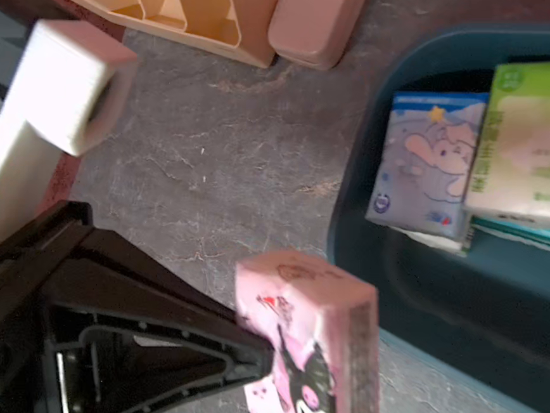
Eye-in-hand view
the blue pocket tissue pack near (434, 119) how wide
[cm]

approximately 4.7 cm

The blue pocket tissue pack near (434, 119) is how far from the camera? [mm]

approximately 235 mm

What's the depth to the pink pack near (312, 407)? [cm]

approximately 13.7 cm

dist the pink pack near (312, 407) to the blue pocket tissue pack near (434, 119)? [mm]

approximately 164 mm

